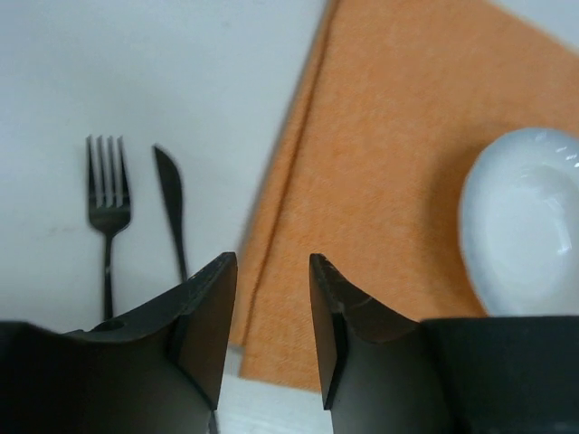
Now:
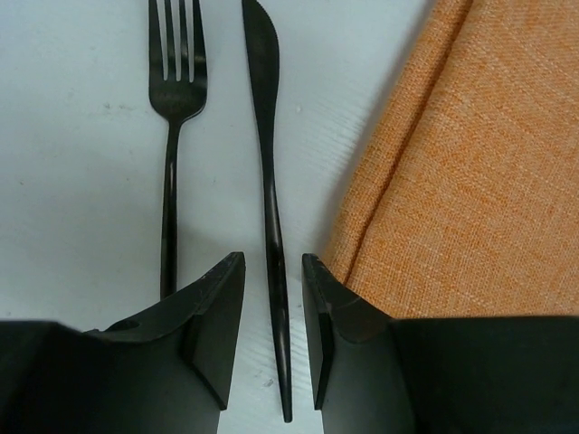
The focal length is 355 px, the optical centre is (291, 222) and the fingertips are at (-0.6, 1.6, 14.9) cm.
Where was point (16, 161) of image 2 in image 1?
out of view
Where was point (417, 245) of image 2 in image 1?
[294, 299]
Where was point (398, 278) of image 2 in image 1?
[283, 325]
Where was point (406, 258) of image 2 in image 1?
[287, 309]
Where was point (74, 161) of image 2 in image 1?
[25, 273]
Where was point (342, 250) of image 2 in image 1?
[241, 309]
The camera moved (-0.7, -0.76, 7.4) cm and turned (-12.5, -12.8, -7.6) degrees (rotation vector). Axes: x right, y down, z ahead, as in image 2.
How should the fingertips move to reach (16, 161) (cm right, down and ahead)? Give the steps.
In image 1: out of view, so can't triangulate
Depth ≈ 16.1 cm
Right of the camera ≈ -12.7 cm
Down from the camera ≈ -2.8 cm
From the fingertips = (right, down, depth) − fingertips = (-12.7, -2.8, 16.1) − (-0.6, 1.6, 14.9) = (-12.1, -4.4, 1.2) cm
Is that point where the fingertips would close? no
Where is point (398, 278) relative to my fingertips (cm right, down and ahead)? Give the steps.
In image 1: (283, 325)
Lens distortion: small
Without the rotation = (283, 325) rotated by (12.5, 12.8, 7.6) degrees = (354, 249)
Parallax in x = 354 − 398 = -44 px
Pixels from centre = 354 − 291 = 63 px
Depth = (focal length × move right − pixels from centre × move ahead) ÷ parallax = (355 × (-0.7) − 63 × 7.4) ÷ (-44) = (-248.5 − 466.2) ÷ (-44) = -714.7 ÷ (-44) = 16.2 cm
Right of the camera = (x − centre x) × depth ÷ focal length = (398 − 291) × 16.2 ÷ 355 = 4.9 cm
Down from the camera = (y − centre y) × depth ÷ focal length = (278 − 222) × 16.2 ÷ 355 = 2.6 cm
From the fingertips = (right, down, depth) − fingertips = (4.9, 2.6, 16.2) − (-0.6, 1.6, 14.9) = (5.5, 1.0, 1.3) cm
Is that point where the fingertips would close? no
